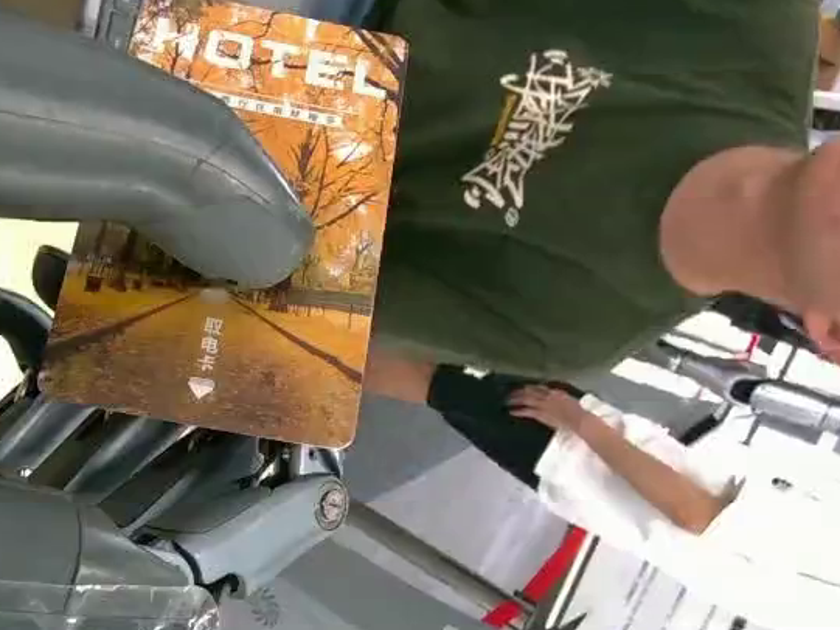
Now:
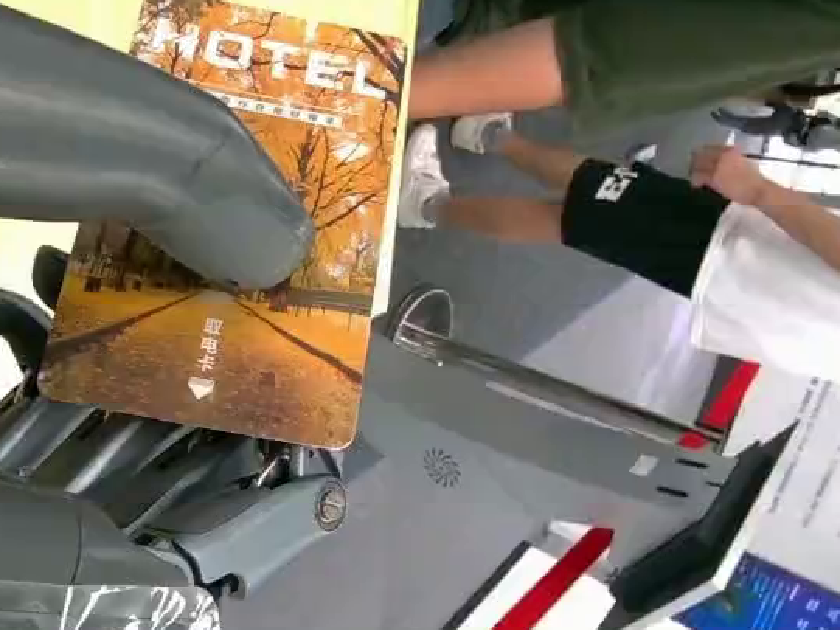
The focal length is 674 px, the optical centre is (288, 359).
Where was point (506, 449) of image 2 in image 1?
[325, 601]
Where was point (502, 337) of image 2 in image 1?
[367, 472]
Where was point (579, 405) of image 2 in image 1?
[415, 558]
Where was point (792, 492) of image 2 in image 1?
out of view
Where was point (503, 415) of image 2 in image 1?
[331, 564]
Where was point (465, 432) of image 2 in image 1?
[291, 576]
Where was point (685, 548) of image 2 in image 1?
out of view
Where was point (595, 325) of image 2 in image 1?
[460, 470]
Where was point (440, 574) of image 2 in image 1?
out of view
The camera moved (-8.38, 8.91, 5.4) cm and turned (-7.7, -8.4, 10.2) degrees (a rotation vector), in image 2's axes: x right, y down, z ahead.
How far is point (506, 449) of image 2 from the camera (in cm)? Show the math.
In image 1: (325, 601)
Lens distortion: small
Corrected for the turn = (325, 601) rotated by (7.7, 8.4, -10.2) degrees = (456, 489)
Parallax in x = 456 - 506 = -50 px
Pixels from centre = 456 - 288 = 168 px
Depth = (focal length * move right - pixels from centre * move ahead) / parallax = (674 * (-8.38) - 168 * 5.4) / (-50) = (-5648.12 - 907.2) / (-50) = -6555.32 / (-50) = 131.1 cm
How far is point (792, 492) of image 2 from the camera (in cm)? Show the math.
In image 1: out of view, so can't triangulate
Depth ≈ 701.2 cm
